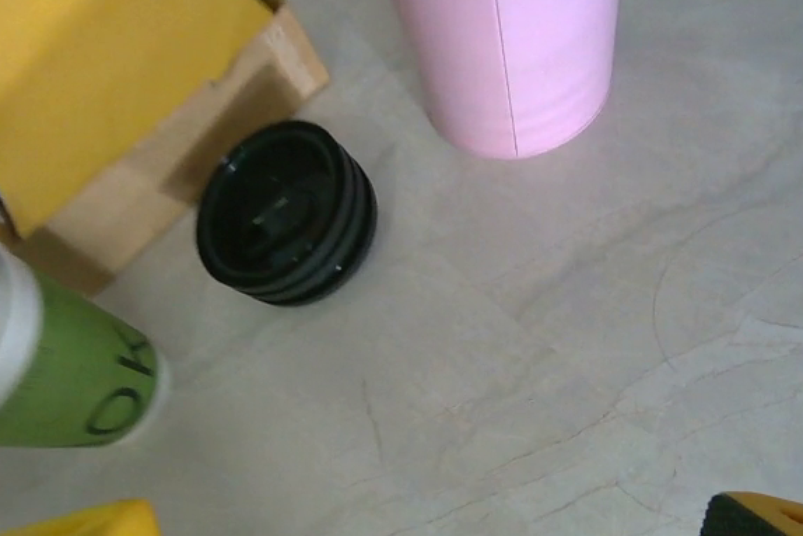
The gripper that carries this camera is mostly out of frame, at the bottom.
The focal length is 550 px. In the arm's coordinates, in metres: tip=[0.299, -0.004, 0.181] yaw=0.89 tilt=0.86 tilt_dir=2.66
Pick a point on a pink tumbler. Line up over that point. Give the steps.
Pink tumbler: at (507, 59)
Spot straight below the gripper: (511, 534)
Error right in the image ~ 0.017 m
Error up in the image ~ 0.186 m
Image right, in the arm's axes = (cos(yaw), sin(yaw)) = (cos(0.89), sin(0.89)) = (0.629, 0.777)
Image up, in the arm's axes = (-sin(yaw), cos(yaw)) = (-0.777, 0.629)
Move = error right * image right + error up * image up = 0.017 * (0.629, 0.777) + 0.186 * (-0.777, 0.629) = (-0.134, 0.130) m
New position = tip + move = (0.299, -0.004) + (-0.134, 0.130) = (0.165, 0.126) m
Length of the move = sqrt((-0.134)**2 + 0.130**2) = 0.187 m
Lined up already (within 0.02 m)? 0.187 >= 0.02, so no
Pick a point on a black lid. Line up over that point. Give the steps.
Black lid: at (286, 213)
Spot straight below the gripper: (511, 534)
Error right in the image ~ -0.103 m
Error up in the image ~ 0.154 m
Image right, in the arm's axes = (cos(yaw), sin(yaw)) = (cos(0.89), sin(0.89)) = (0.629, 0.777)
Image up, in the arm's axes = (-sin(yaw), cos(yaw)) = (-0.777, 0.629)
Move = error right * image right + error up * image up = -0.103 * (0.629, 0.777) + 0.154 * (-0.777, 0.629) = (-0.184, 0.017) m
New position = tip + move = (0.299, -0.004) + (-0.184, 0.017) = (0.115, 0.013) m
Length of the move = sqrt((-0.184)**2 + 0.017**2) = 0.185 m
Lined up already (within 0.02 m)? 0.185 >= 0.02, so no
